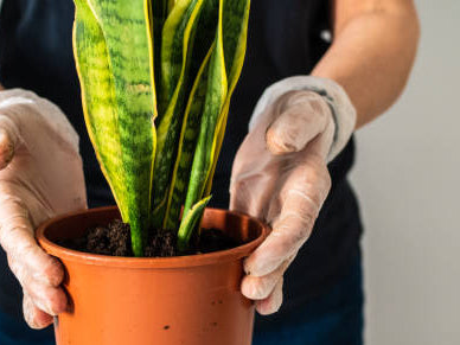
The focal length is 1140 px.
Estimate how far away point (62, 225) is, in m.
0.804
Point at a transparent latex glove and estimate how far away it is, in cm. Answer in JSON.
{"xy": [26, 186], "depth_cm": 84.8}
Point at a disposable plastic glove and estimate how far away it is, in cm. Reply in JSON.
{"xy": [287, 174], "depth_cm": 85.4}
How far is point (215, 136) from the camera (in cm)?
75.8
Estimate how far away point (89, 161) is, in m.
1.085
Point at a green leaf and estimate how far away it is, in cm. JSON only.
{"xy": [187, 147], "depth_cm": 77.6}
